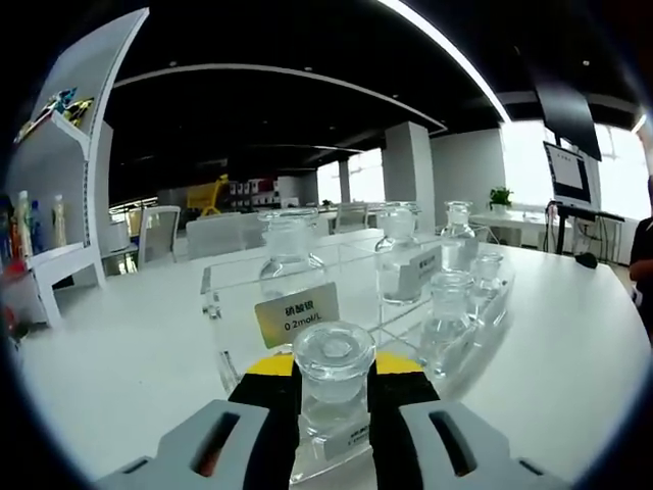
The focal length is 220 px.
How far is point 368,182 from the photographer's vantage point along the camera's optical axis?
5396 millimetres

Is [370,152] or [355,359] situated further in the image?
[370,152]

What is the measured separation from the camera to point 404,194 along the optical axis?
4.158 metres

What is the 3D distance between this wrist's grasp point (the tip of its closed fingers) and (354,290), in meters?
0.036

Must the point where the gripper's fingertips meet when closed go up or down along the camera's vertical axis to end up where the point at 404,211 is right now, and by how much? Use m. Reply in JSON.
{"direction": "up", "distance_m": 0.082}

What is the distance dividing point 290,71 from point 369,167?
3618 millimetres

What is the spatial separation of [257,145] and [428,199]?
399.3cm

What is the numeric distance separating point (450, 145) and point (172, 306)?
5.652 metres

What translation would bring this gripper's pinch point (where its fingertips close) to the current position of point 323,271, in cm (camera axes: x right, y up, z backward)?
(-0.3, 3.7, -0.7)

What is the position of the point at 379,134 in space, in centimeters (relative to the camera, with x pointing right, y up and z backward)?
(110.1, 274.3, -458.2)

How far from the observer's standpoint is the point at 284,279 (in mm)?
119

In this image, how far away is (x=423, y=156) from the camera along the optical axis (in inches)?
155.46

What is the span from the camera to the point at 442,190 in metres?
4.680

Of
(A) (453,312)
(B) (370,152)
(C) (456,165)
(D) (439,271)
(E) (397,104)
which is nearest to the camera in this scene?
(A) (453,312)

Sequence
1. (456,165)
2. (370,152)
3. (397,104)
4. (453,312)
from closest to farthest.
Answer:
(453,312), (397,104), (456,165), (370,152)

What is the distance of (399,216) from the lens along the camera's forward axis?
7.00 inches

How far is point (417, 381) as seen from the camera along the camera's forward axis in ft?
0.230

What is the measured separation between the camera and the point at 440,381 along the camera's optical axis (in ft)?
0.449

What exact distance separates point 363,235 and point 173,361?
3.049ft

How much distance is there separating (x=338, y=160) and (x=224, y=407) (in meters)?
6.189

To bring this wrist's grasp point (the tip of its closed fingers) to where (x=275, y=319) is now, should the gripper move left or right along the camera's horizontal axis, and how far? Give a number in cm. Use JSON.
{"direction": "left", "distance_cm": 2.9}

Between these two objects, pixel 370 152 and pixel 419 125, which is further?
pixel 370 152

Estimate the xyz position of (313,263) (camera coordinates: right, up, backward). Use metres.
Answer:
(-0.012, -0.009, -0.136)

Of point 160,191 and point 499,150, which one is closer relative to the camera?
point 499,150

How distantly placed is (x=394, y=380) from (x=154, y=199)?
5.788 metres

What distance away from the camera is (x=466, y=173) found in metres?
4.061

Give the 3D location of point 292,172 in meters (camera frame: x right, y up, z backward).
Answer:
(-1.157, 2.177, -5.793)
